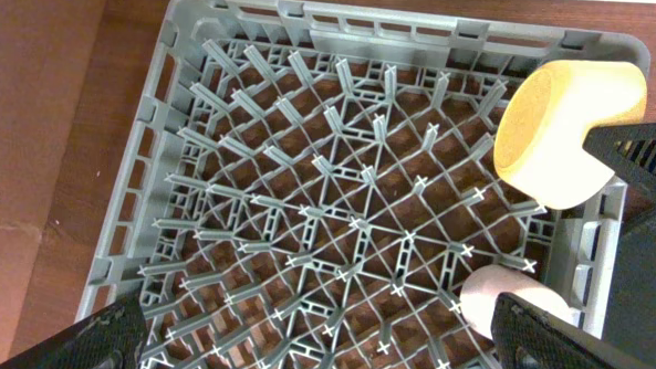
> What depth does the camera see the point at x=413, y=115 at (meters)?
0.428 m.
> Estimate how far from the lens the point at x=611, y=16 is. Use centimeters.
Depth: 42.0 cm.
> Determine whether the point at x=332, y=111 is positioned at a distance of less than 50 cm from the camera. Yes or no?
yes
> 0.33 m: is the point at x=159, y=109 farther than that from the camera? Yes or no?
yes
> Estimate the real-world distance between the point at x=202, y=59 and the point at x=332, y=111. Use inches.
Around 9.2 in.
